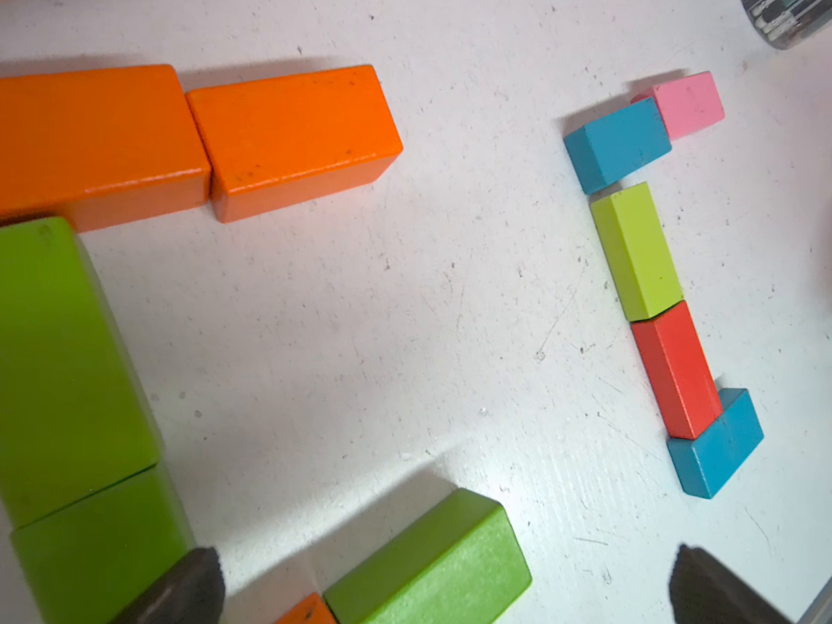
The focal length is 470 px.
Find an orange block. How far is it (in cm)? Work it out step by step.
Pixel: (80, 146)
Edges: (36, 76), (47, 215)
Size in the image = sqrt((47 - 36)**2 + (215 - 76)**2) = 139 px
Physical size ~ 3.1 cm
Distance from the camera = focal length * physical size / size in the image = 470 * 3.1 / 139 = 10.5 cm
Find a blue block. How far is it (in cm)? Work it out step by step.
Pixel: (618, 142)
Edges: (606, 116), (631, 172)
Size in the image = sqrt((631 - 606)**2 + (172 - 116)**2) = 61 px
Physical size ~ 2.8 cm
Distance from the camera = focal length * physical size / size in the image = 470 * 2.8 / 61 = 21.6 cm
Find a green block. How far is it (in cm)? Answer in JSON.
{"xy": [419, 601], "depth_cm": 13.8}
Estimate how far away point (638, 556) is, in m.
0.22
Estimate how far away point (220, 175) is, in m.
0.13
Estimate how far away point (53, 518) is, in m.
0.10
